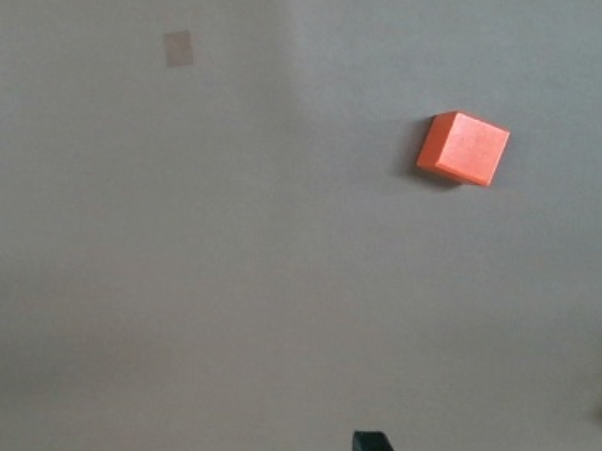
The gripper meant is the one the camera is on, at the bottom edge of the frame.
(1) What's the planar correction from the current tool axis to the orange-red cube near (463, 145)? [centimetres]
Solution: Go 21.9 centimetres right and 8.0 centimetres up.
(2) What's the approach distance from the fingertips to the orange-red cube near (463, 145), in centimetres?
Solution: I'd say 36.5 centimetres.
